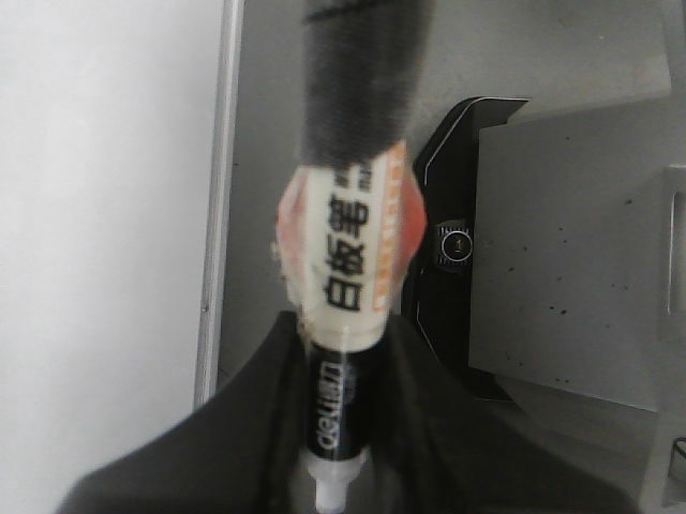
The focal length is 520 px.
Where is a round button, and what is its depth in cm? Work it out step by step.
Pixel: (456, 245)
Opposite edges: (441, 246), (472, 246)
Apparent size = 472 - 441 = 31 px
True size ≈ 4.9 cm
Distance = focal length * true size / apparent size = 520 * 4.9 / 31 = 82.2 cm
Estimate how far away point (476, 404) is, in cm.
8.3
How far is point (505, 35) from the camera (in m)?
1.040
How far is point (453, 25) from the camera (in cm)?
104.4
